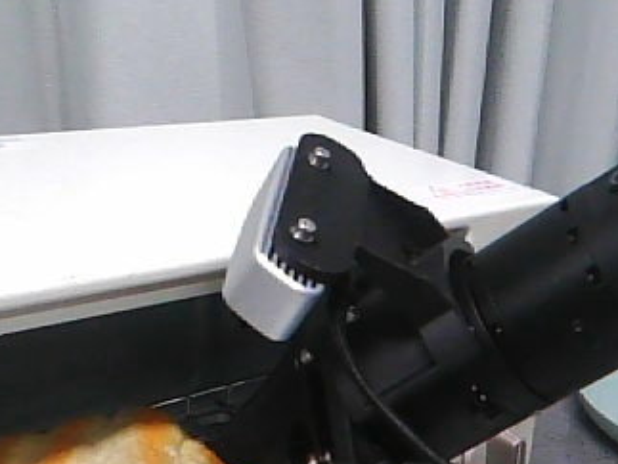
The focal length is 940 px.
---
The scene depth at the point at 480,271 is 30 cm.
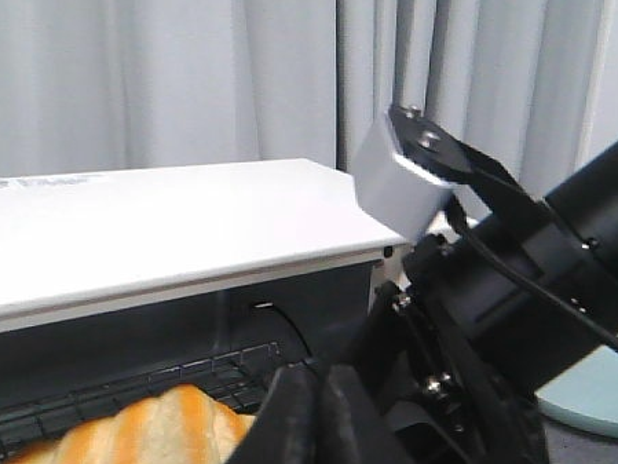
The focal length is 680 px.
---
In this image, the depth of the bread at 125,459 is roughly 33 cm.
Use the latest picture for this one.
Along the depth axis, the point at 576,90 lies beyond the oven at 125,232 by 61 cm.
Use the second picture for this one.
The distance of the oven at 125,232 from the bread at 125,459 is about 12 cm.
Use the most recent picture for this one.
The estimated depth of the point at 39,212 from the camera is 39 cm.
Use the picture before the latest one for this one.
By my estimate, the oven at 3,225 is 35 cm from the camera.
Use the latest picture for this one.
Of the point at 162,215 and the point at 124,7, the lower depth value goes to the point at 162,215.
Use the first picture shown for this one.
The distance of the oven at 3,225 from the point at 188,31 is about 33 cm.
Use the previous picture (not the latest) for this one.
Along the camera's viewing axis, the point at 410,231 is 31 cm out.
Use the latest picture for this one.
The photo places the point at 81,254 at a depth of 33 cm.
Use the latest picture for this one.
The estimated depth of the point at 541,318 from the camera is 24 cm.
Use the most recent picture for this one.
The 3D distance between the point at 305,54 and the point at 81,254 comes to 48 cm.
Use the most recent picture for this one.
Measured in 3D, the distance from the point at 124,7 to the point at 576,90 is 66 cm.
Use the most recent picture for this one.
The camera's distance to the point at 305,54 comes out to 75 cm.
